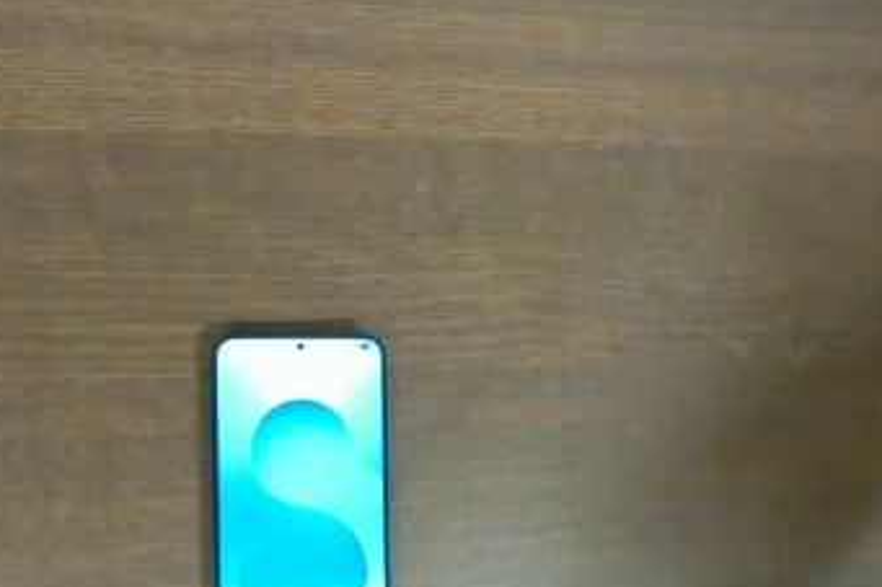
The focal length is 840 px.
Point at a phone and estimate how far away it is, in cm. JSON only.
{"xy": [298, 386], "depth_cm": 36.2}
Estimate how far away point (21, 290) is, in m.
0.347
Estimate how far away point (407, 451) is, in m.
0.383
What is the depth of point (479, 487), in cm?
39.1
